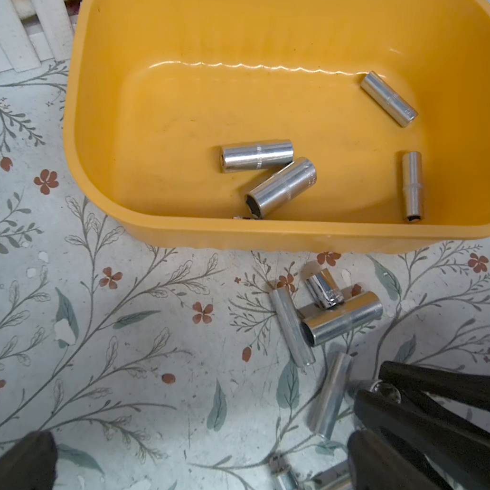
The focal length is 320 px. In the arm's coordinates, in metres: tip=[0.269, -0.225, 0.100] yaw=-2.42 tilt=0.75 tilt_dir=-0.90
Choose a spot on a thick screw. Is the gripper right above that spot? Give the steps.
Thick screw: at (340, 318)
Spot straight below the gripper: (201, 407)
Gap right in the picture ≈ 0.085 m
Gap up in the picture ≈ 0.048 m
Picture right, in the arm's axes = (cos(yaw), sin(yaw)) = (cos(-2.42), sin(-2.42)) = (-0.751, -0.661)
Picture up, in the arm's axes = (-sin(yaw), cos(yaw)) = (0.661, -0.751)
Move = gap right × picture right + gap up × picture up = 0.085 × (-0.751, -0.661) + 0.048 × (0.661, -0.751) = (-0.032, -0.092) m
Goal = tip + move = (0.269, -0.225) + (-0.032, -0.092) = (0.237, -0.317) m
Distance to move = √((-0.032)² + (-0.092)²) = 0.097 m
Lined up (within 0.02 m)? 0.097 ≥ 0.02, so no
